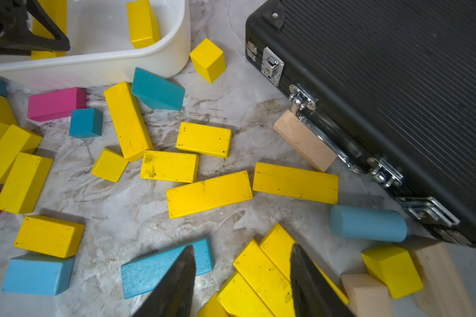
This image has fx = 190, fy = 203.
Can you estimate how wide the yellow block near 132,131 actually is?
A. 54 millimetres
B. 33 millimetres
B.

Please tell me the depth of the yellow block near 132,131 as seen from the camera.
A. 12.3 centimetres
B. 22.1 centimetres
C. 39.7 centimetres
B.

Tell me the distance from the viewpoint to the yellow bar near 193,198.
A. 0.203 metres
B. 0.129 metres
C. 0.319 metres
A.

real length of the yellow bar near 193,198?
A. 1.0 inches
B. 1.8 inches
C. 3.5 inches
C.

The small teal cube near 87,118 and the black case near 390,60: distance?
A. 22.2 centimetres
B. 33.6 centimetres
B.

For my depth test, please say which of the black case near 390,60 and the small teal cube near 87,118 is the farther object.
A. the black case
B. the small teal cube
B.

